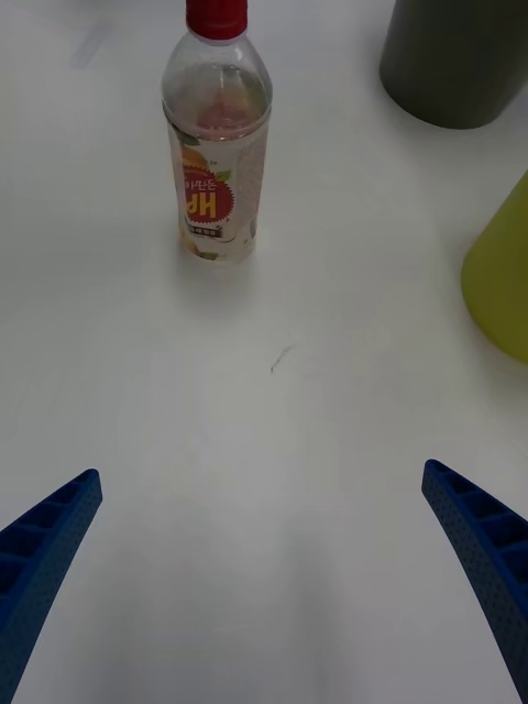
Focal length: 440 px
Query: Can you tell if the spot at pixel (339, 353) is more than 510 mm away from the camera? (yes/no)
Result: no
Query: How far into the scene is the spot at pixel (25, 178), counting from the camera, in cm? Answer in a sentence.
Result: The spot at pixel (25, 178) appears at a camera distance of 38.3 cm.
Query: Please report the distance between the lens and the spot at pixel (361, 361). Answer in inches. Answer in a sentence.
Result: The camera sees the spot at pixel (361, 361) at a depth of 14.2 in.
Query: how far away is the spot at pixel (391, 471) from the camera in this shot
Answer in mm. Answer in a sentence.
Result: The estimated depth of the spot at pixel (391, 471) from the camera is 331 mm.
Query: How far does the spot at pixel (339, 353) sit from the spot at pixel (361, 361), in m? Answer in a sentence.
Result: The 3D distance between the spot at pixel (361, 361) and the spot at pixel (339, 353) comes to 0.019 m.
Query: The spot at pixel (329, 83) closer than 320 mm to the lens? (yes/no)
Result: no
